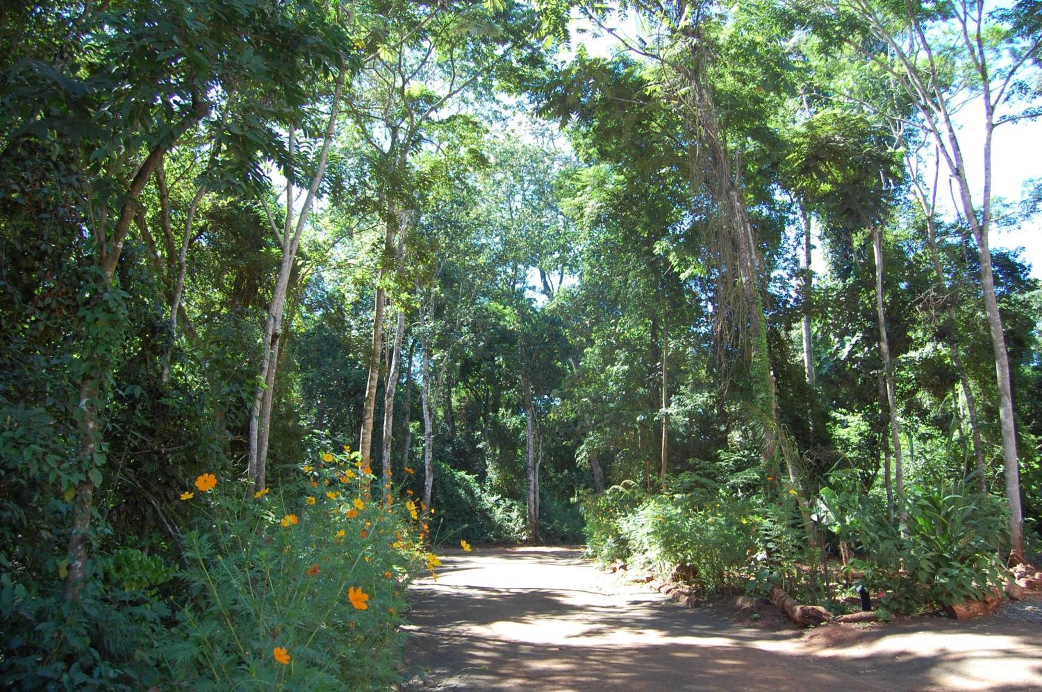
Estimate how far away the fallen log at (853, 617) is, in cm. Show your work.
Opposite edges: (835, 618), (877, 616)
Physical size ≈ 39.3 cm
Size in pixels = √((877 - 835)² + (618 - 616)²) = 42 px
Focal length ≈ 700 px
Distance from the camera = focal length × physical size / size in pixels = 700 × 39.3 / 42 = 655.0 cm
